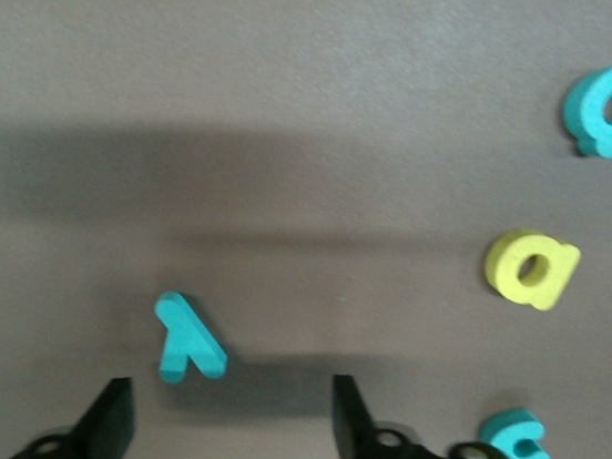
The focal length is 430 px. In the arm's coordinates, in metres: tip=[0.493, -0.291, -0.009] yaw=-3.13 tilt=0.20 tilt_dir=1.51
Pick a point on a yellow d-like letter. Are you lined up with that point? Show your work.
Yellow d-like letter: at (539, 288)
Where the gripper would land: (233, 392)
Offset right in the picture: about 0.105 m
Offset up in the picture: about 0.045 m
Picture right, in the arm's axes = (cos(yaw), sin(yaw)) = (cos(-3.13), sin(-3.13)) = (-1.000, -0.012)
Picture up, in the arm's axes = (-sin(yaw), cos(yaw)) = (0.012, -1.000)
Move = offset right * picture right + offset up * picture up = 0.105 * (-1.000, -0.012) + 0.045 * (0.012, -1.000) = (-0.104, -0.046) m
Goal = tip + move = (0.493, -0.291) + (-0.104, -0.046) = (0.389, -0.337) m
Length of the move = sqrt((-0.104)^2 + (-0.046)^2) = 0.114 m
Lined up (within 0.02 m)? 0.114 >= 0.02, so no
